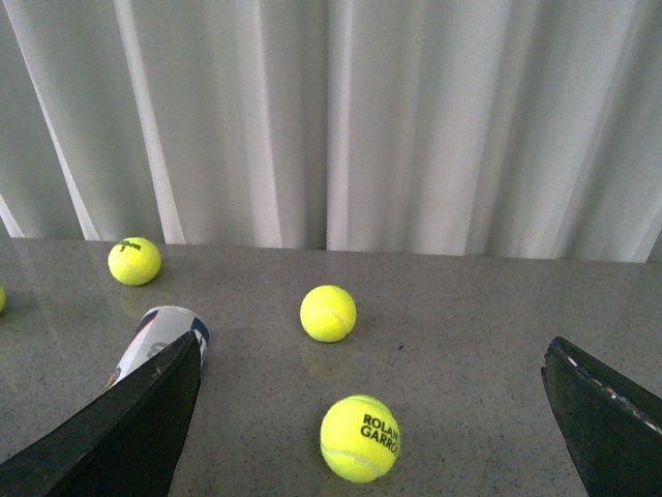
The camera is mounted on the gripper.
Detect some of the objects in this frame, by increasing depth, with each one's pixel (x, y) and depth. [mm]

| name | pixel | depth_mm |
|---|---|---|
| yellow tennis ball | [361, 440] | 322 |
| silver can | [159, 327] | 409 |
| yellow tennis ball | [328, 313] | 469 |
| yellow tennis ball | [134, 261] | 563 |

